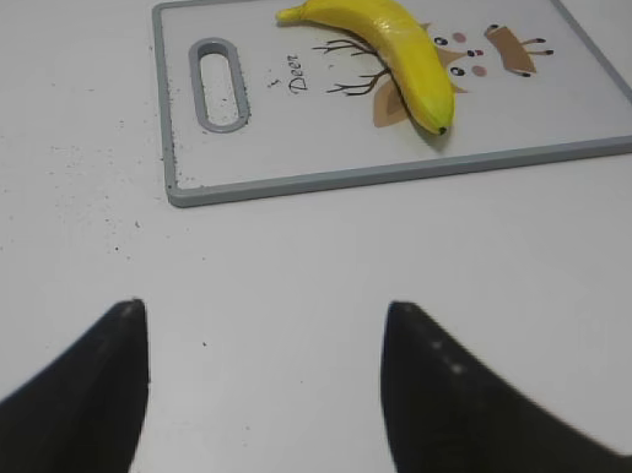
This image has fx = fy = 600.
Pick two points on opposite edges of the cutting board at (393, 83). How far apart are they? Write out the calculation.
True size ≈ 35.5 cm
Edge pixels: (159, 106), (610, 63)
Size in pixels = √((610 − 159)² + (106 − 63)²) = 453 px
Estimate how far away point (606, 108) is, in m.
0.450
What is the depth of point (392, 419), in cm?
11.2
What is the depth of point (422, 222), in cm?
39.8
